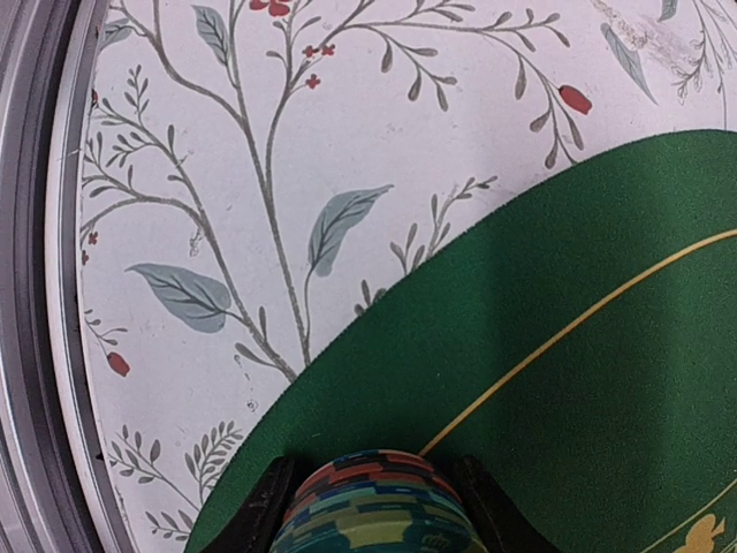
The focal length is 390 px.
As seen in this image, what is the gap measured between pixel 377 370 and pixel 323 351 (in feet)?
0.046

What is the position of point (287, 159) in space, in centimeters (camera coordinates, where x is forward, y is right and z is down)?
(9.7, -2.2, -3.0)

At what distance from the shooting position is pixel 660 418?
3.67 inches

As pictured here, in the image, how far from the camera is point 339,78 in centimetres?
9.8

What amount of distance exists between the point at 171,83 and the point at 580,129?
0.122 meters

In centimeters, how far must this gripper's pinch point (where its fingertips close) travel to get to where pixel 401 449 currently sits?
1.0

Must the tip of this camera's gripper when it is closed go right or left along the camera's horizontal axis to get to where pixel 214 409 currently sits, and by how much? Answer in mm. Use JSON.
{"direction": "left", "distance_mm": 44}

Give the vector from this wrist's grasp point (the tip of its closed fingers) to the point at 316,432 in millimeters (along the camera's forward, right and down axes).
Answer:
(1, -15, -12)

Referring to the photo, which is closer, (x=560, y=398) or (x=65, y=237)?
(x=560, y=398)

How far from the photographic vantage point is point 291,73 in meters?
0.098

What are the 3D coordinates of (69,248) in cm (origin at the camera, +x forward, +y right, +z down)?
(11.5, -11.1, -0.9)

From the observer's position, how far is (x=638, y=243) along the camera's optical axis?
0.095 metres

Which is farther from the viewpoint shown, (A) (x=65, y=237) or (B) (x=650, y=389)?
(A) (x=65, y=237)

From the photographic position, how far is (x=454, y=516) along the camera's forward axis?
0.065 metres

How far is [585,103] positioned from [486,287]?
0.064 meters

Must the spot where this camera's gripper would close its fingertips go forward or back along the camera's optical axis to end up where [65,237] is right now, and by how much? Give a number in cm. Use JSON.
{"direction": "forward", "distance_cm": 2.1}

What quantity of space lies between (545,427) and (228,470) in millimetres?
88

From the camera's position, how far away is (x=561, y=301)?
0.095 metres

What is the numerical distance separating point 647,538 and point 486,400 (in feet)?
0.301

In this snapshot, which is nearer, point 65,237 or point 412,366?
point 412,366

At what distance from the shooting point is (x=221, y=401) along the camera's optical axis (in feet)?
0.317

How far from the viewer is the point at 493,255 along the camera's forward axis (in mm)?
95

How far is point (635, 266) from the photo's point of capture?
0.310 feet

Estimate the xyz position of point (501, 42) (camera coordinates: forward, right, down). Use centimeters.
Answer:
(9.7, 3.9, -6.8)
